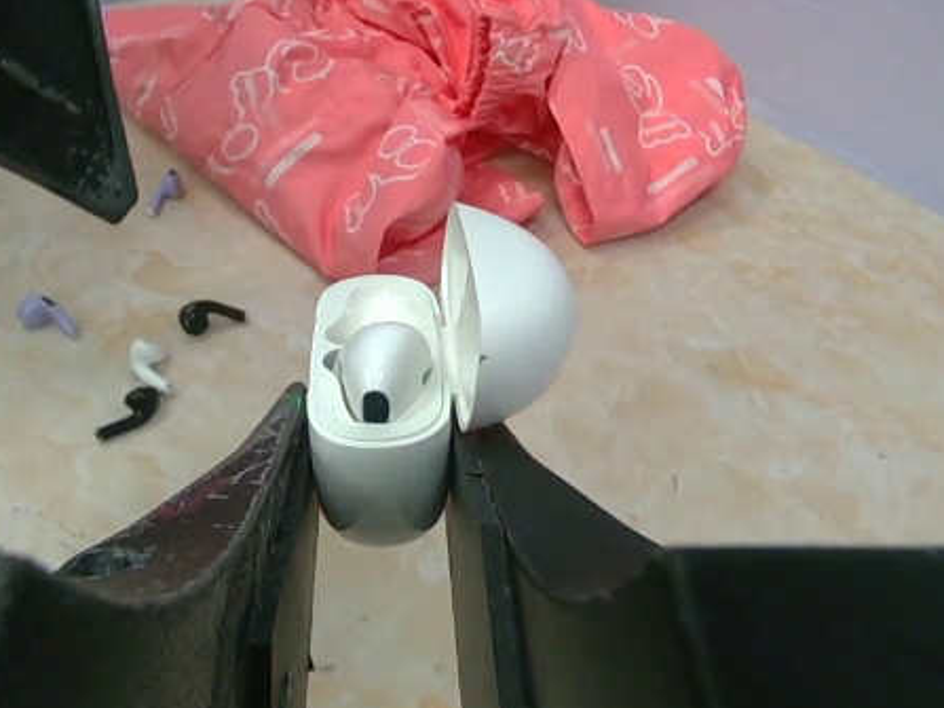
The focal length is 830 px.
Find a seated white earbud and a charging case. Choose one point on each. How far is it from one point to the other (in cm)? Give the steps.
Seated white earbud: pixel (383, 368), depth ≈ 11.3 cm
Charging case: pixel (495, 324), depth ≈ 10.7 cm
Gap in the image plane ≈ 1.6 cm
Depth gap = 11.3 - 10.7 = 0.6 cm
Distance = √(gap in the image plane² + depth gap²) = √(1.6² + 0.6²) = 1.7 cm
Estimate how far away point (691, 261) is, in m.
0.496
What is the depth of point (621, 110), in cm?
50.8
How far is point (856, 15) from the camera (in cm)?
57.3
